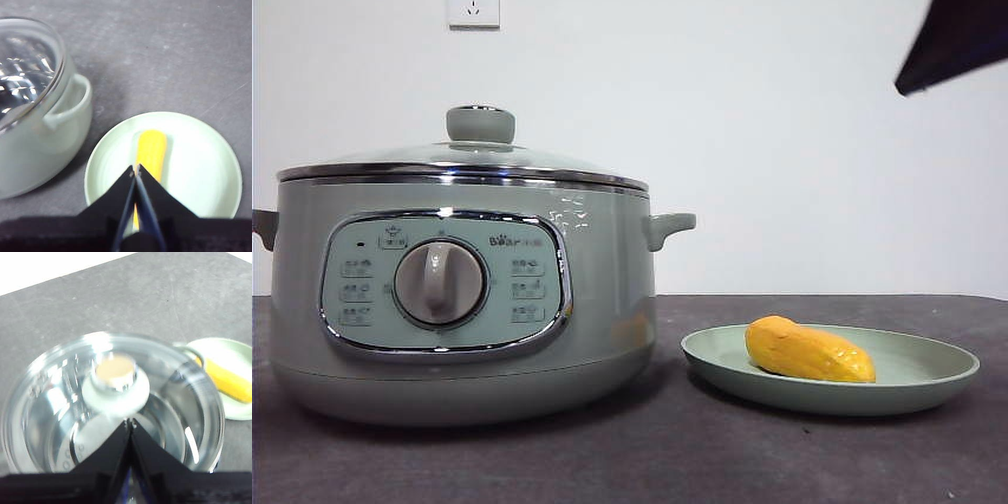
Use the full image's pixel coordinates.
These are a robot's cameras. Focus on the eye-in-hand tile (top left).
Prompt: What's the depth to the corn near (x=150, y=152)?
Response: Approximately 31.1 cm

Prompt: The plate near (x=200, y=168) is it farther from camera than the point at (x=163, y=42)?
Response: No

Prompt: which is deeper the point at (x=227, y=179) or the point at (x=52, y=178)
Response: The point at (x=52, y=178)

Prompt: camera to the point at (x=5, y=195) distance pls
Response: Approximately 30.0 cm

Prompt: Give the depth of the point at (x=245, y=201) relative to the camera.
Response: Approximately 29.4 cm

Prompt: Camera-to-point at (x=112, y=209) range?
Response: Approximately 8.4 cm

